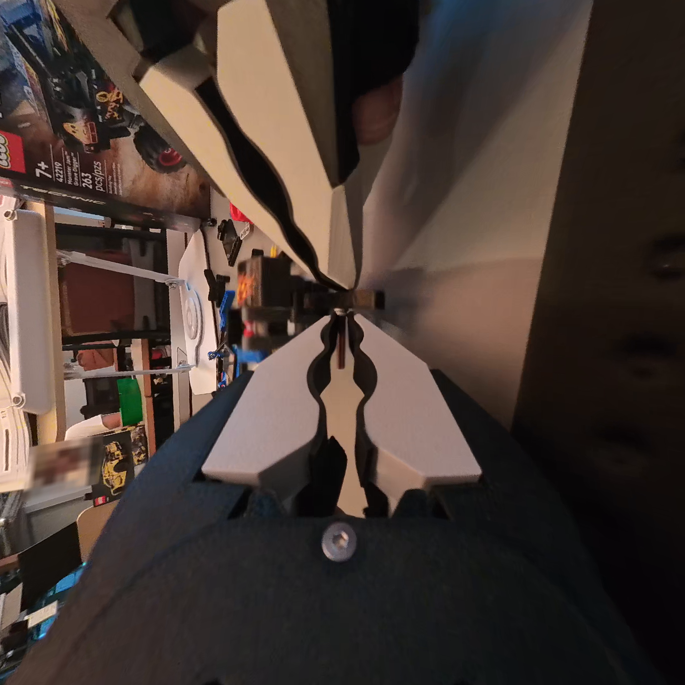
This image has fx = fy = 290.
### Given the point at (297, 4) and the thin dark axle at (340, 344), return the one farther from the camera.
the thin dark axle at (340, 344)

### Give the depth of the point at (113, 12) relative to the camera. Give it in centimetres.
roughly 7.4 centimetres

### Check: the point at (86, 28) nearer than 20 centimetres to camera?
yes

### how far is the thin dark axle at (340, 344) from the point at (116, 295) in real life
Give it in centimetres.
roughly 145.5 centimetres

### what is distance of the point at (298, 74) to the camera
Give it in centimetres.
roughly 6.4 centimetres

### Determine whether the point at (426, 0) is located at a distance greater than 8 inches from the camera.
no

